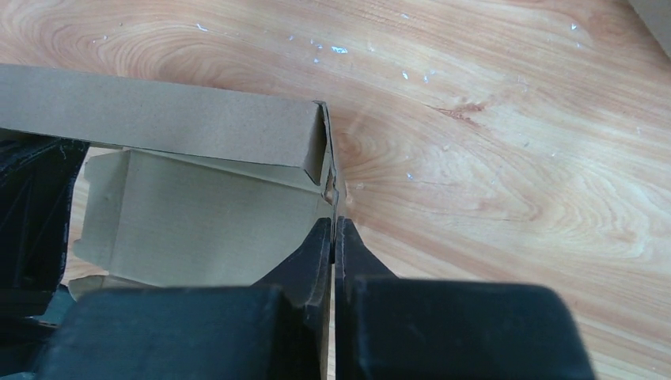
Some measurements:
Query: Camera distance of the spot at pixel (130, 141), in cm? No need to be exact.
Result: That's 12 cm.
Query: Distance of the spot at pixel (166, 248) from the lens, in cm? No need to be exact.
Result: Its depth is about 21 cm.
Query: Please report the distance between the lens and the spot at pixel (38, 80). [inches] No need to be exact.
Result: Around 5 in.
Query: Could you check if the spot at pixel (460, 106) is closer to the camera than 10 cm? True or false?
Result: false
